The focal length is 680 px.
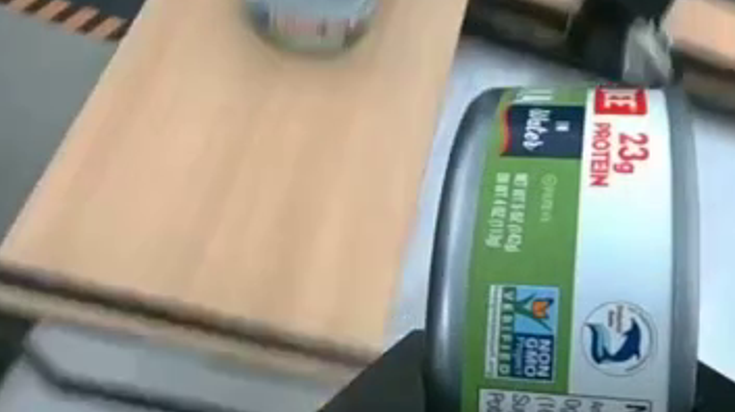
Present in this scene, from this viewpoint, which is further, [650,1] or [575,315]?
[650,1]

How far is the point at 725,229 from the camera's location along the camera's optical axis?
599 millimetres

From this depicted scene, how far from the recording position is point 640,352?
2.95 inches

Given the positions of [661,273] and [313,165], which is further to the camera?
[313,165]

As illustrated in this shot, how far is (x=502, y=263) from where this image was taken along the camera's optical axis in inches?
3.26

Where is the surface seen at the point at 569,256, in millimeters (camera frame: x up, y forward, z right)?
(-6, 80, 25)

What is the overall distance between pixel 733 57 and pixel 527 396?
756 mm

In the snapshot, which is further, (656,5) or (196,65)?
(656,5)

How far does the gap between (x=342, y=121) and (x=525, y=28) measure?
325 mm

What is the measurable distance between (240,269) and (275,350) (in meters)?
0.05

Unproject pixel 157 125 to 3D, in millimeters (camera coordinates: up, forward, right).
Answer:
(45, 413, -117)

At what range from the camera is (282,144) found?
416mm

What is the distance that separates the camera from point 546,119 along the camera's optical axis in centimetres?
9.4

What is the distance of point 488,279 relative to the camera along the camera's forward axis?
0.08 metres

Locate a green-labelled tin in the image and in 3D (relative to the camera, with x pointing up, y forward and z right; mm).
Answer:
(565,348), at (-17, 78, 24)

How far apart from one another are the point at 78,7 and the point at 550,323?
1813mm

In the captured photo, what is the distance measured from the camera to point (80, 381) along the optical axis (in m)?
0.48

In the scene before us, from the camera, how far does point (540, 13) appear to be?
0.69 metres
